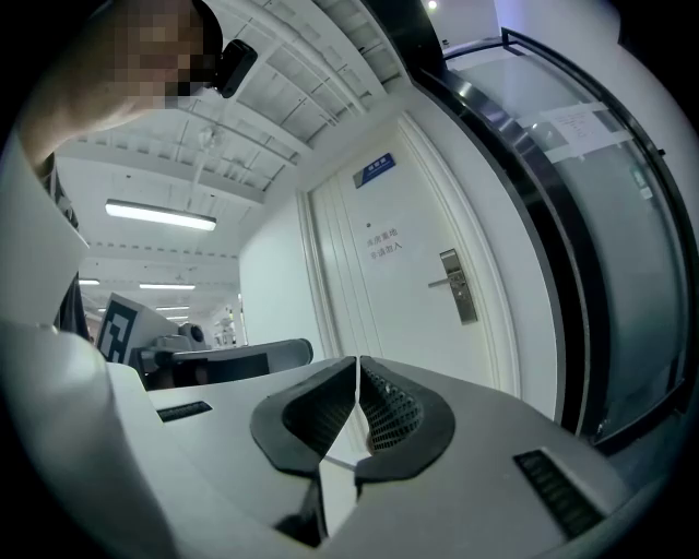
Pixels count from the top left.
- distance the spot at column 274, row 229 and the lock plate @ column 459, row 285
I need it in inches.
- roughly 60in
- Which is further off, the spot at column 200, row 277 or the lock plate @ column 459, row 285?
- the spot at column 200, row 277
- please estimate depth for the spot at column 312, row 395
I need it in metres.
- roughly 0.06m
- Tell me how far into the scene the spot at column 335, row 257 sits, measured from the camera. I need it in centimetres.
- roughly 104cm
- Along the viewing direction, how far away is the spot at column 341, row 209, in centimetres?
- roughly 105cm
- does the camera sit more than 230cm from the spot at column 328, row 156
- no
